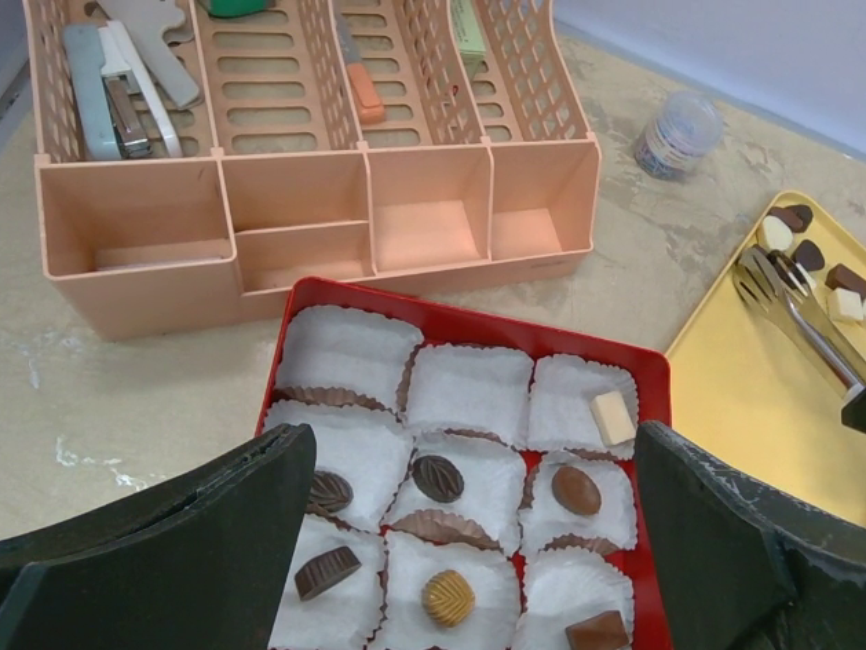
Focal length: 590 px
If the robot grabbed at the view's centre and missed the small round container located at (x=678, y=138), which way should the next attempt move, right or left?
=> right
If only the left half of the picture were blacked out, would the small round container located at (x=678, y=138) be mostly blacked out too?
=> no
